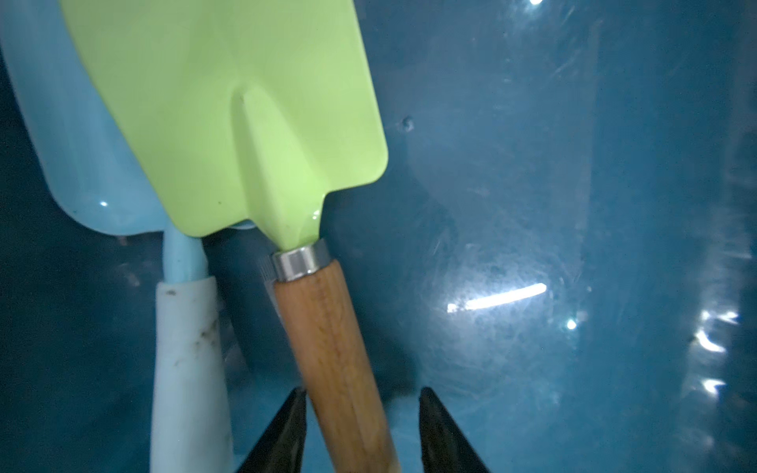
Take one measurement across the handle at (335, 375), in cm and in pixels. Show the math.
Physical size ≈ 2.0 cm
Opposite edges: (305, 384), (370, 365)
Size in pixels = sqrt((370 - 305)^2 + (384 - 365)^2) = 68 px
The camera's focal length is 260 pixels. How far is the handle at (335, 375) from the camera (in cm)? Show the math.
Depth = focal length * physical size / size in pixels = 260 * 2.0 / 68 = 7.6 cm
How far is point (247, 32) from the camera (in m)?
0.063
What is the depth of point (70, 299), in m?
0.085
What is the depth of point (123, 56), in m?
0.063
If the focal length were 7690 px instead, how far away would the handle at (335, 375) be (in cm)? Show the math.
Depth = focal length * physical size / size in pixels = 7690 * 2.0 / 68 = 226.2 cm
